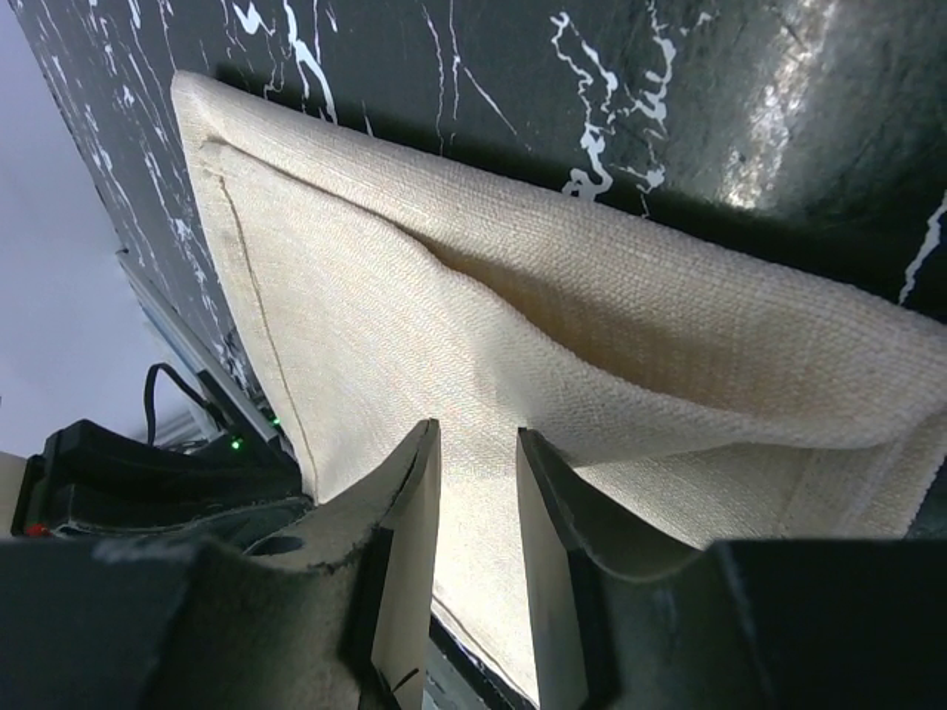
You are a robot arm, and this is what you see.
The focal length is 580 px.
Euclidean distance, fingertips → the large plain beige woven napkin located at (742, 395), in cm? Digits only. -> 6.9
